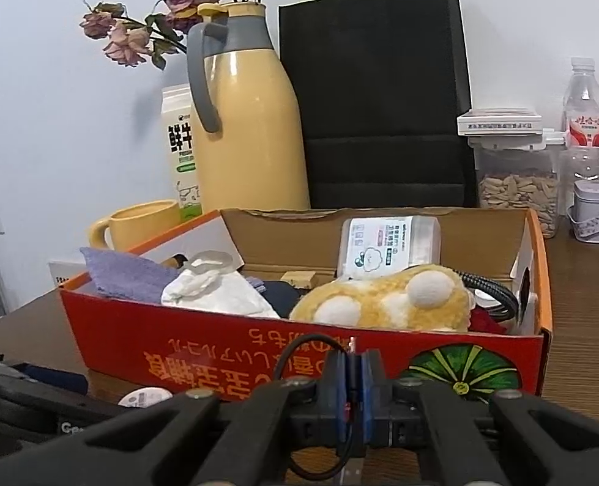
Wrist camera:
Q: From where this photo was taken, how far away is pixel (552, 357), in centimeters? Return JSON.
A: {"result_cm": 26.6}
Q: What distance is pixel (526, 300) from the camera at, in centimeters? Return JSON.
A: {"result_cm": 27.0}
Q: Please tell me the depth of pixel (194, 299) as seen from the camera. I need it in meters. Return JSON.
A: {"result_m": 0.303}
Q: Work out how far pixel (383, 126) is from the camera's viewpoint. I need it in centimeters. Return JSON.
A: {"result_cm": 57.0}
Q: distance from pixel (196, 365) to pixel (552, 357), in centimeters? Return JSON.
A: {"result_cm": 23.3}
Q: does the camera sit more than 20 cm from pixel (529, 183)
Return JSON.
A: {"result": true}
